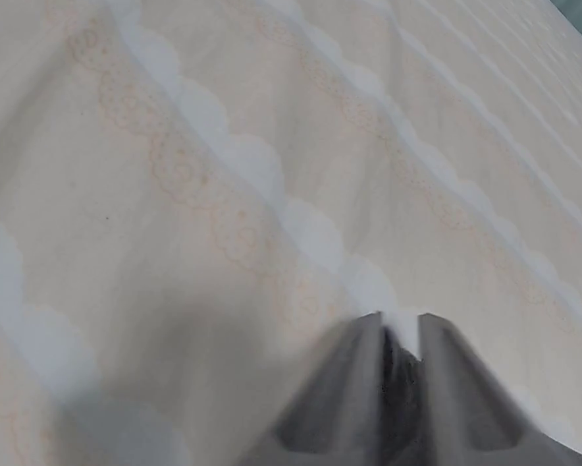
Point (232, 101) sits 0.12 m from the camera.
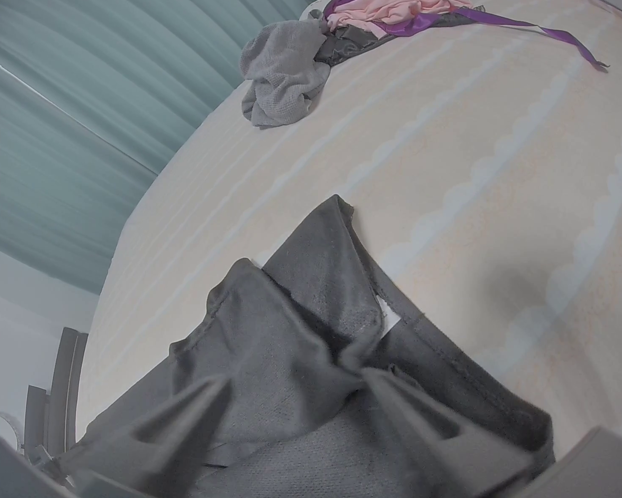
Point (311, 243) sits 0.15 m from the camera.
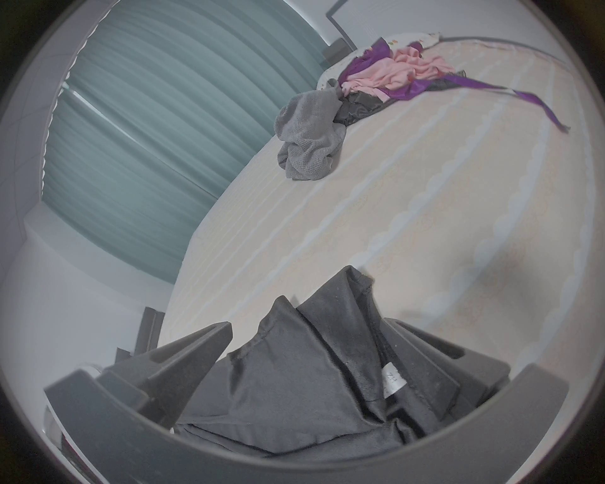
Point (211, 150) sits 1.21 m from the camera.
